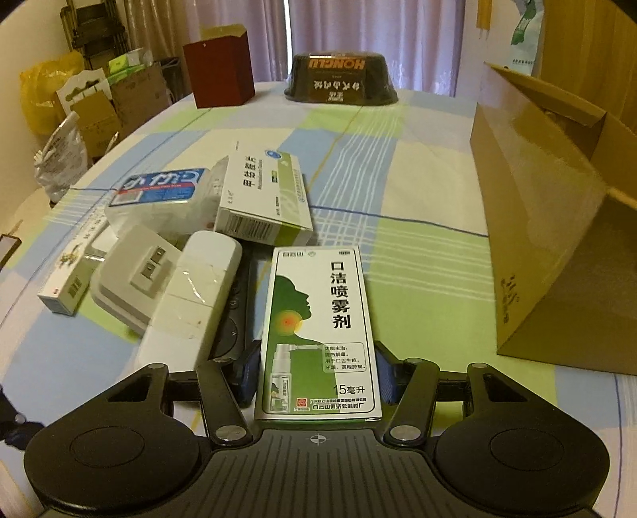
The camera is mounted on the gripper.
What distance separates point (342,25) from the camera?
About 1014 mm.
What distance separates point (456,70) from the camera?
About 999 mm.
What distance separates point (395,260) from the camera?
About 222 mm.
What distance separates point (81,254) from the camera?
About 207 mm.
